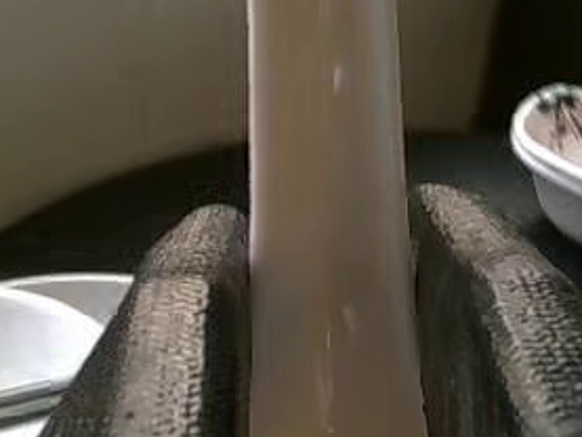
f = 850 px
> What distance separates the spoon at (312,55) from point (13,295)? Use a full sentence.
The distance separating the spoon at (312,55) and point (13,295) is roughly 25 centimeters.
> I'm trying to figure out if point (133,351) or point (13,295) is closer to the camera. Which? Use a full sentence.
Of point (133,351) and point (13,295), the shallower in depth is point (133,351).
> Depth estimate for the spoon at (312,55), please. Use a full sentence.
The camera sees the spoon at (312,55) at a depth of 10 centimeters.
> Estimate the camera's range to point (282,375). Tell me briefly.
The image puts point (282,375) at a depth of 9 centimeters.
